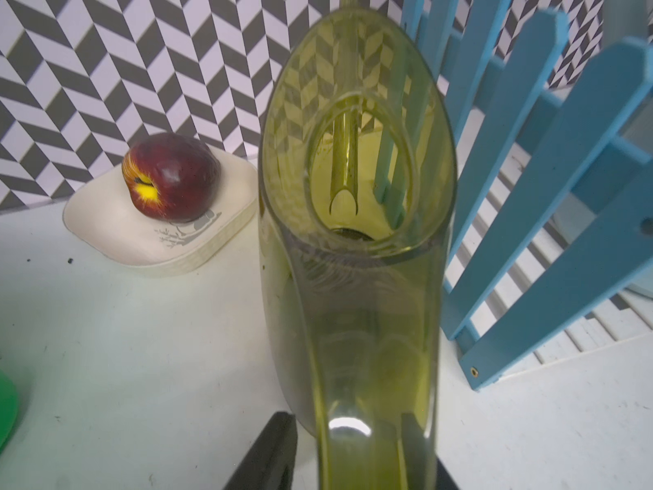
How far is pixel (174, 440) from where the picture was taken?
16.4 cm
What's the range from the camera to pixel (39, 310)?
21.6 cm
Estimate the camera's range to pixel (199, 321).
21.3 cm
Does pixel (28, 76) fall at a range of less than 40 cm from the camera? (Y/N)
Y
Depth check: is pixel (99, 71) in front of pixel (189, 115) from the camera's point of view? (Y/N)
Y
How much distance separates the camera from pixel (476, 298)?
16.6 cm
